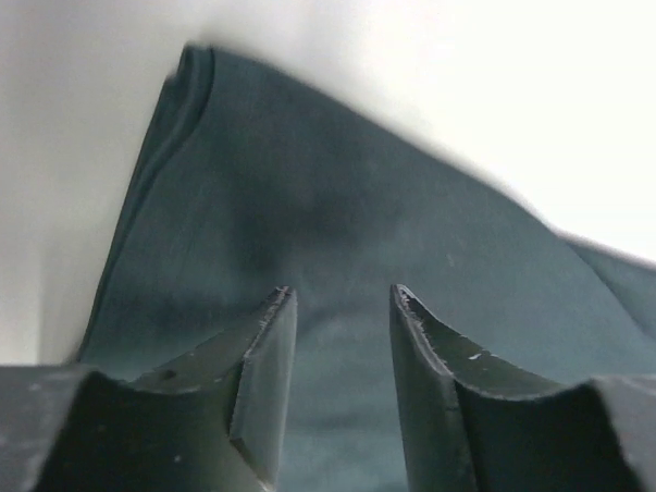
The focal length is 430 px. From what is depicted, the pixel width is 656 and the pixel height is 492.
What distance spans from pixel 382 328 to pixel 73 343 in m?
0.12

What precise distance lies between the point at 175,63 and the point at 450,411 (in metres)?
0.11

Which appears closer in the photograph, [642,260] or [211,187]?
[211,187]

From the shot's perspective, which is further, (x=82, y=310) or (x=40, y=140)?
(x=82, y=310)

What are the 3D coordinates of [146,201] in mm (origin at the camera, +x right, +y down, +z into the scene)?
(-55, -13, 129)

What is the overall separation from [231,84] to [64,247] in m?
0.07

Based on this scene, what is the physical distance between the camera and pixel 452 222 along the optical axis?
173mm

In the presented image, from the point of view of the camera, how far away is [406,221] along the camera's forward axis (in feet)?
0.54

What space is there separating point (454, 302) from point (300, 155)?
0.10m

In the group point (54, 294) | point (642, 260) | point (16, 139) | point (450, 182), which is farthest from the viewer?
point (642, 260)

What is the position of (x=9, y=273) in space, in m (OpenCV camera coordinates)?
(-0.092, 0.008, 0.124)

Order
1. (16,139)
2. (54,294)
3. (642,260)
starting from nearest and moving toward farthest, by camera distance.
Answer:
1. (16,139)
2. (54,294)
3. (642,260)

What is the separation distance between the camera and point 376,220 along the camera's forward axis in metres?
0.16

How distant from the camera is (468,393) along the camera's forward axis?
0.200 feet

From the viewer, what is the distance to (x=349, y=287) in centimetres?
16.9

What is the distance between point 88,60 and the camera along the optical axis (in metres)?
0.11

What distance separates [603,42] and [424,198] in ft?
0.31

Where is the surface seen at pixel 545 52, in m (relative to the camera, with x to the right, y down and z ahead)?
(0.082, -0.072, 0.155)

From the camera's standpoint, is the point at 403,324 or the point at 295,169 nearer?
the point at 403,324

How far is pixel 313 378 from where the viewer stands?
18.4 centimetres

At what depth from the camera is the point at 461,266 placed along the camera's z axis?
185 millimetres

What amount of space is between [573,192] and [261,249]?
0.15 m

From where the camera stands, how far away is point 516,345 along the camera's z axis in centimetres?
22.4
